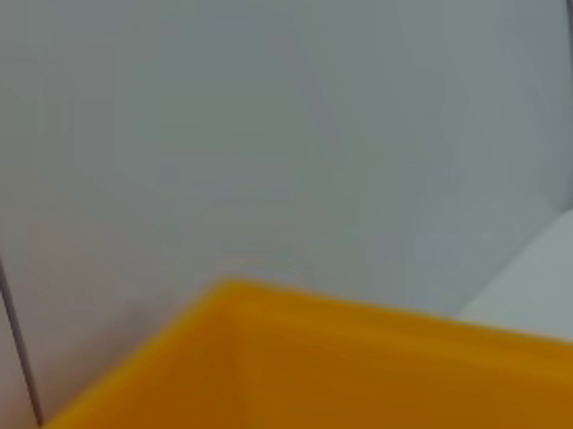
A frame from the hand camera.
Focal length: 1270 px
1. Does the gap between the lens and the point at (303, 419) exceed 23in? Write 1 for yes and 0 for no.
0
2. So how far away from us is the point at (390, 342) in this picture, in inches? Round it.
From the viewpoint of this photo, the point at (390, 342) is 15in away.
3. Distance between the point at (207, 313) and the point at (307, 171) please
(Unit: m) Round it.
The point at (307, 171) lies at a distance from the point at (207, 313) of about 0.12m.
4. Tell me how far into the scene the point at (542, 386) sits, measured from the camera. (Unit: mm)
The camera is separated from the point at (542, 386) by 366mm.
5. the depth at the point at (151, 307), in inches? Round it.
Seen from the camera, the point at (151, 307) lies at a depth of 18in.
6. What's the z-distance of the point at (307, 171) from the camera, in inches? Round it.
The point at (307, 171) sits 21in from the camera.
